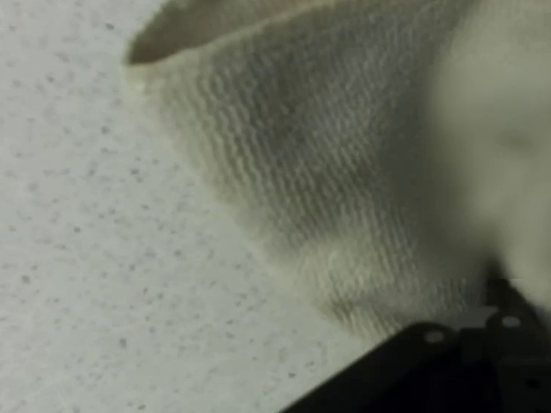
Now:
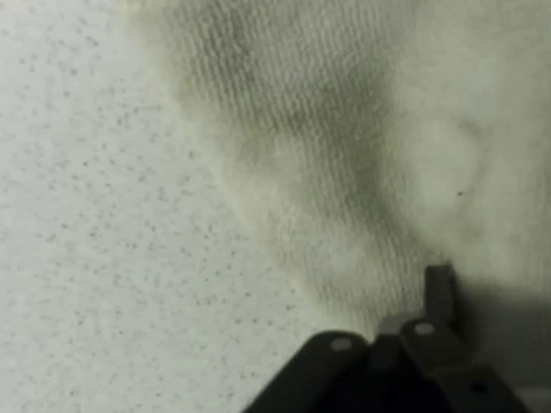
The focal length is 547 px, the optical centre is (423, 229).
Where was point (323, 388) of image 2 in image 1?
on the gripper
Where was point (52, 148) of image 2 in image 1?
out of view
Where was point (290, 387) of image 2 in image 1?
on the gripper
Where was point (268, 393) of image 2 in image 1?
on the gripper
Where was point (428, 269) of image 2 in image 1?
moved
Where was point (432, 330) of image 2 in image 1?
on the gripper
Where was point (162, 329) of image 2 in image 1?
out of view
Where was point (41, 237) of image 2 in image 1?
out of view
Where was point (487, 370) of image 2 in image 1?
on the gripper
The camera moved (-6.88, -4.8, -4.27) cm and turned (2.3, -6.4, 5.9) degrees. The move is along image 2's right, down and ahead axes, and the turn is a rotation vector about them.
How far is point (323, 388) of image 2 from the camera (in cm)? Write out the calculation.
Same point in image 1: it moves with the camera, so can't triangulate
Depth by eye ≈ 10.4 cm
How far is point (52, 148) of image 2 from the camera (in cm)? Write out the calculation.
Same point in image 1: out of view, so can't triangulate
Depth by eye ≈ 18.1 cm
